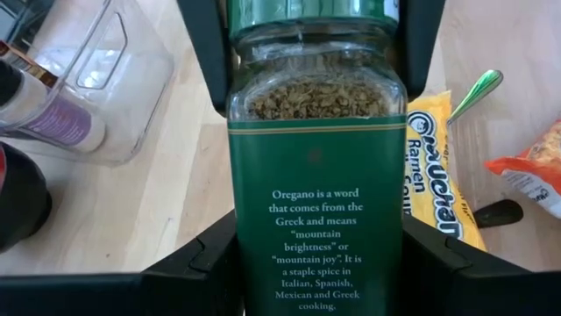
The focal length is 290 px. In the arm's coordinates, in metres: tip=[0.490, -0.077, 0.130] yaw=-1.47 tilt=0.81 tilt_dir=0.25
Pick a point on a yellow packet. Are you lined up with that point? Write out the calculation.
Yellow packet: at (435, 203)
Going straight down, the gripper lands at: (309, 210)
Offset right in the image ~ 0.075 m
Offset up in the image ~ 0.024 m
Image right, in the arm's axes = (cos(yaw), sin(yaw)) = (cos(-1.47), sin(-1.47)) = (0.101, -0.995)
Image up, in the arm's axes = (-sin(yaw), cos(yaw)) = (0.995, 0.101)
Move = offset right * image right + offset up * image up = 0.075 * (0.101, -0.995) + 0.024 * (0.995, 0.101) = (0.031, -0.072) m
New position = tip + move = (0.490, -0.077) + (0.031, -0.072) = (0.521, -0.149) m
Distance to move = sqrt(0.031**2 + (-0.072)**2) = 0.078 m
Lined up (within 0.02 m)? 0.078 >= 0.02, so no
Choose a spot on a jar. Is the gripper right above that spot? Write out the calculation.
Jar: at (318, 96)
Going straight down, the gripper lands at: (309, 210)
Offset right in the image ~ 0.007 m
Offset up in the image ~ 0.009 m
Image right, in the arm's axes = (cos(yaw), sin(yaw)) = (cos(-1.47), sin(-1.47)) = (0.101, -0.995)
Image up, in the arm's axes = (-sin(yaw), cos(yaw)) = (0.995, 0.101)
Move = offset right * image right + offset up * image up = 0.007 * (0.101, -0.995) + 0.009 * (0.995, 0.101) = (0.010, -0.006) m
New position = tip + move = (0.490, -0.077) + (0.010, -0.006) = (0.500, -0.083) m
Distance to move = sqrt(0.010**2 + (-0.006)**2) = 0.012 m
Lined up (within 0.02 m)? 0.012 < 0.02, so yes
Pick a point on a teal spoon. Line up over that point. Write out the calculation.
Teal spoon: at (489, 80)
Going straight down, the gripper lands at: (309, 210)
Offset right in the image ~ 0.147 m
Offset up in the image ~ 0.132 m
Image right, in the arm's axes = (cos(yaw), sin(yaw)) = (cos(-1.47), sin(-1.47)) = (0.101, -0.995)
Image up, in the arm's axes = (-sin(yaw), cos(yaw)) = (0.995, 0.101)
Move = offset right * image right + offset up * image up = 0.147 * (0.101, -0.995) + 0.132 * (0.995, 0.101) = (0.146, -0.133) m
New position = tip + move = (0.490, -0.077) + (0.146, -0.133) = (0.636, -0.210) m
Distance to move = sqrt(0.146**2 + (-0.133)**2) = 0.197 m
Already lined up (within 0.02 m)? 0.197 >= 0.02, so no
